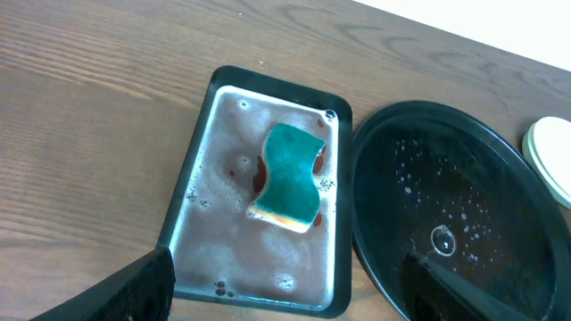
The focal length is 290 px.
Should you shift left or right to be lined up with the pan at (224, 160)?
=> Left
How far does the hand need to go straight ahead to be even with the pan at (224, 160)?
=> 23.6 cm
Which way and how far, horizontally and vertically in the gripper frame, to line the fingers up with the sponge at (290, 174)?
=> 0.4 cm to the right / 8.8 cm down
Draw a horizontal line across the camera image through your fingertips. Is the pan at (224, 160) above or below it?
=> Above
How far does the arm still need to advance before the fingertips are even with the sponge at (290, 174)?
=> 22.1 cm
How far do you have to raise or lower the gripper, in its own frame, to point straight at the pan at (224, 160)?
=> 7.8 cm down
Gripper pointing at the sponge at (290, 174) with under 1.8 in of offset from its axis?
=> No
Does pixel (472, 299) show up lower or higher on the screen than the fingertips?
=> Lower
